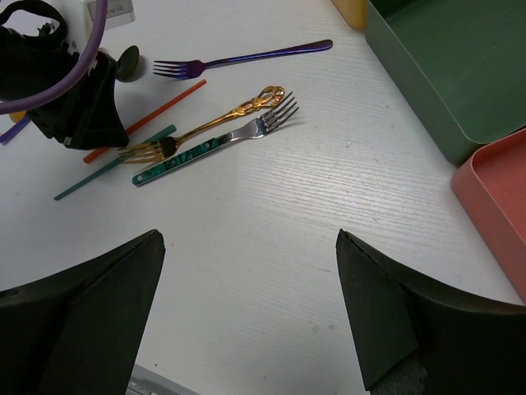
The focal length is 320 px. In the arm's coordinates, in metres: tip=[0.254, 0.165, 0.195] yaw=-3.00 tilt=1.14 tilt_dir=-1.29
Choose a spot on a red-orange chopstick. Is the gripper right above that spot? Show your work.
Red-orange chopstick: at (137, 125)
Where the gripper would land: (306, 260)
Gap right in the image ≈ -0.208 m
Gap up in the image ≈ 0.167 m
Image right, in the arm's axes = (cos(yaw), sin(yaw)) = (cos(-3.00), sin(-3.00)) = (-0.990, -0.141)
Image up, in the arm's axes = (-sin(yaw), cos(yaw)) = (0.141, -0.990)
Move = gap right × image right + gap up × image up = -0.208 × (-0.990, -0.141) + 0.167 × (0.141, -0.990) = (0.229, -0.136) m
Goal = tip + move = (0.254, 0.165) + (0.229, -0.136) = (0.483, 0.029) m
Distance to move = √(0.229² + (-0.136)²) = 0.266 m
Lined up (within 0.02 m)? 0.266 ≥ 0.02, so no
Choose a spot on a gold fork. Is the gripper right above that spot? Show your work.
Gold fork: at (150, 152)
Where the gripper would land: (306, 260)
Gap right in the image ≈ -0.184 m
Gap up in the image ≈ 0.128 m
Image right, in the arm's axes = (cos(yaw), sin(yaw)) = (cos(-3.00), sin(-3.00)) = (-0.990, -0.141)
Image up, in the arm's axes = (-sin(yaw), cos(yaw)) = (0.141, -0.990)
Move = gap right × image right + gap up × image up = -0.184 × (-0.990, -0.141) + 0.128 × (0.141, -0.990) = (0.200, -0.101) m
Goal = tip + move = (0.254, 0.165) + (0.200, -0.101) = (0.454, 0.064) m
Distance to move = √(0.200² + (-0.101)²) = 0.224 m
Lined up (within 0.02 m)? 0.224 ≥ 0.02, so no
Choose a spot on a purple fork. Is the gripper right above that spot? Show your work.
Purple fork: at (182, 70)
Where the gripper would land: (306, 260)
Gap right in the image ≈ -0.149 m
Gap up in the image ≈ 0.233 m
Image right, in the arm's axes = (cos(yaw), sin(yaw)) = (cos(-3.00), sin(-3.00)) = (-0.990, -0.141)
Image up, in the arm's axes = (-sin(yaw), cos(yaw)) = (0.141, -0.990)
Move = gap right × image right + gap up × image up = -0.149 × (-0.990, -0.141) + 0.233 × (0.141, -0.990) = (0.180, -0.210) m
Goal = tip + move = (0.254, 0.165) + (0.180, -0.210) = (0.434, -0.045) m
Distance to move = √(0.180² + (-0.210)²) = 0.277 m
Lined up (within 0.02 m)? 0.277 ≥ 0.02, so no
